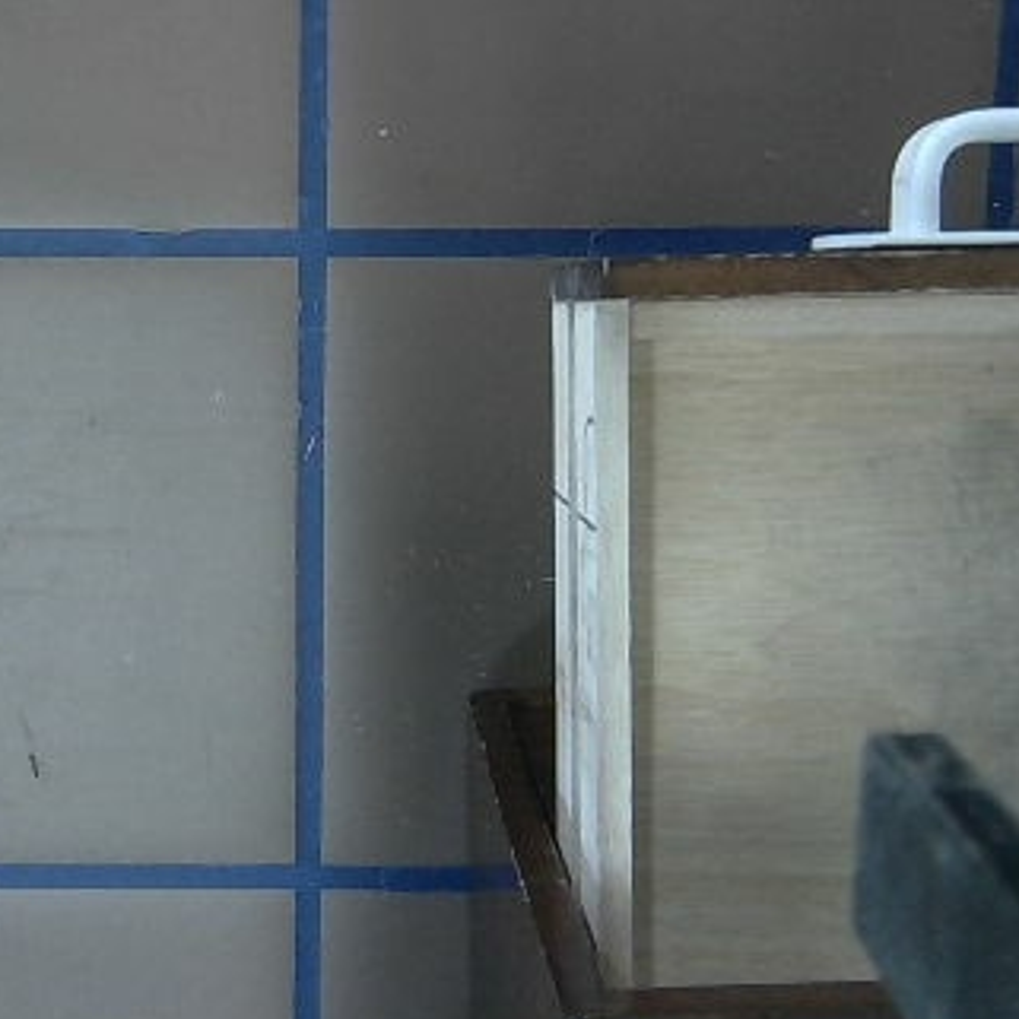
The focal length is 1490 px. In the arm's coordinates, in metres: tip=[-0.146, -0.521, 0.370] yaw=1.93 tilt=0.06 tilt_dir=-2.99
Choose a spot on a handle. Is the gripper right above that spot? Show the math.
Handle: at (1014, 125)
Going straight down, the gripper lands at: (351, 352)
Gap right in the image ≈ 0.159 m
Gap up in the image ≈ 0.072 m
Image right, in the arm's axes = (cos(yaw), sin(yaw)) = (cos(1.93), sin(1.93)) = (-0.352, 0.936)
Image up, in the arm's axes = (-sin(yaw), cos(yaw)) = (-0.936, -0.352)
Move = gap right × image right + gap up × image up = 0.159 × (-0.352, 0.936) + 0.072 × (-0.936, -0.352) = (-0.123, 0.123) m
Goal = tip + move = (-0.146, -0.521) + (-0.123, 0.123) = (-0.269, -0.398) m
Distance to move = √((-0.123)² + 0.123²) = 0.174 m
Lined up (within 0.02 m)? 0.174 ≥ 0.02, so no
